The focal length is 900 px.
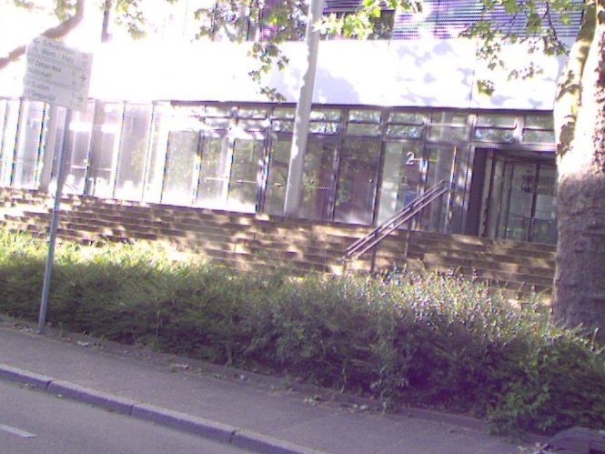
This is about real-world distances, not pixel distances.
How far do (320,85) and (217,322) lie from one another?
1538cm

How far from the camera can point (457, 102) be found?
22.7m

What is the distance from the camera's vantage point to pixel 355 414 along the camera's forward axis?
8.65m

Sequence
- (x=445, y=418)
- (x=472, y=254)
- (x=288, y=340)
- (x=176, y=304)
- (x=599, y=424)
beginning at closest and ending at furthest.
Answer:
(x=599, y=424), (x=445, y=418), (x=288, y=340), (x=176, y=304), (x=472, y=254)

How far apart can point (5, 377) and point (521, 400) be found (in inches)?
197

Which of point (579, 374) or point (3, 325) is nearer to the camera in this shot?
point (579, 374)

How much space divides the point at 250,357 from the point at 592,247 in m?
3.82

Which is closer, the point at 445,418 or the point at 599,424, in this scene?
the point at 599,424

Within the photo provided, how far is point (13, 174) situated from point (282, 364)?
24363 mm

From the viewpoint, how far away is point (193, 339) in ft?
34.2

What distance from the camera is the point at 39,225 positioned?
73.0 feet

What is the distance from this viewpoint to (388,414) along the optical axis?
8712mm

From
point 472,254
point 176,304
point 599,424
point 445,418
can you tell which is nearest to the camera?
point 599,424

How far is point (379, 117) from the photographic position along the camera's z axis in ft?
96.4

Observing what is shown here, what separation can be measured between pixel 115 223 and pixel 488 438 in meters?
15.1

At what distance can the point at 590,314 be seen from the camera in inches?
336

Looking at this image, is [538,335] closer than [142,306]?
Yes

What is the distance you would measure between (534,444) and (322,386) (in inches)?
92.2

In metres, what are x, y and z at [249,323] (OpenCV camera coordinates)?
(-0.60, 1.06, 10.20)

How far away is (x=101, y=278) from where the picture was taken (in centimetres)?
1170

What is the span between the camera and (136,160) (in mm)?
39800

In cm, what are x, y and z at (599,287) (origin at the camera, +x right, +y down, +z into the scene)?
(285, 57, 854)

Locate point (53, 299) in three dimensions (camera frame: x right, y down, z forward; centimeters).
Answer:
(-326, 92, 1173)
